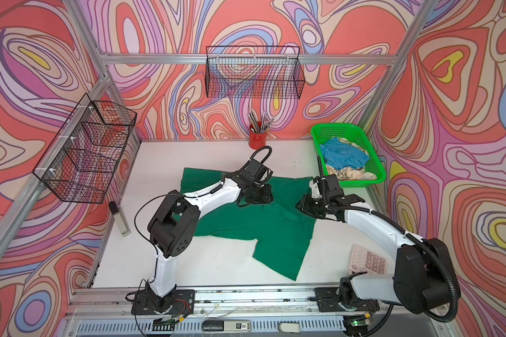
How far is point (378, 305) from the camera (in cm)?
73.5
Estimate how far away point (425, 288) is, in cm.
41.9
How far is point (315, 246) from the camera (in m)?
0.875
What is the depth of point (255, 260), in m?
0.835
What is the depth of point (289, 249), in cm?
85.4
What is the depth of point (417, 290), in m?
0.418
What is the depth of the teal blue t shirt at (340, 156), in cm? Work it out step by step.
Real size: about 22.2 cm
Endpoints: (319, 145), (361, 167)
Size in the image = sqrt((361 - 319)^2 + (167 - 145)^2) = 47 px
Focal length: about 230 px
Depth = focal length * real size / size in the image = 230 * 22.2 / 47 = 108.6 cm
